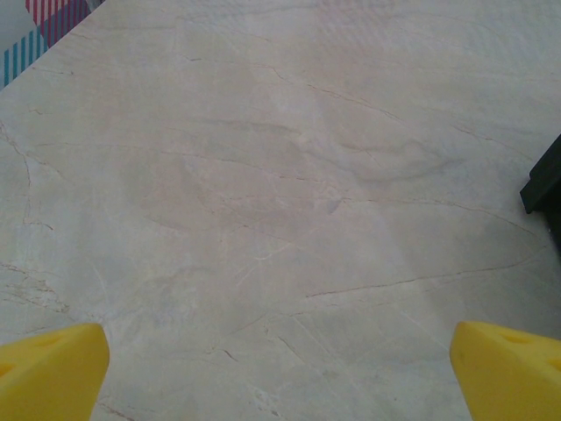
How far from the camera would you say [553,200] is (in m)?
0.17

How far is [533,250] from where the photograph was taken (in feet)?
0.53

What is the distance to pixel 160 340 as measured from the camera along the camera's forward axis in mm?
142

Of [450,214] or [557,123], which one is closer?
[450,214]

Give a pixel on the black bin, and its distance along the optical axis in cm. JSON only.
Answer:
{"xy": [545, 184], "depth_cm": 16.4}

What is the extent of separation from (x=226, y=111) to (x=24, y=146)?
5.13 inches

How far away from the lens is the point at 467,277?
155 millimetres

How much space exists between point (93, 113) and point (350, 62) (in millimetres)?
192

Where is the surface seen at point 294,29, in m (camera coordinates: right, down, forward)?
(0.016, -0.160, 0.301)

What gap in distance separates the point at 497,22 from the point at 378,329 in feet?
1.00

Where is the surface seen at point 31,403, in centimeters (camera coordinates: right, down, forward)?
(-4.8, 3.8, 6.7)

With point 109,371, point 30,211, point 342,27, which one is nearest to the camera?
point 109,371

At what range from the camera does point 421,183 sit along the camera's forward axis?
19.0cm

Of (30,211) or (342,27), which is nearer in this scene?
(30,211)

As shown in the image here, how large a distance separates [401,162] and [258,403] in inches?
5.77

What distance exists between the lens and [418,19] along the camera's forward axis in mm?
306

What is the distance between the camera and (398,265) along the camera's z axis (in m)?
0.16

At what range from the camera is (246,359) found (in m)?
0.14
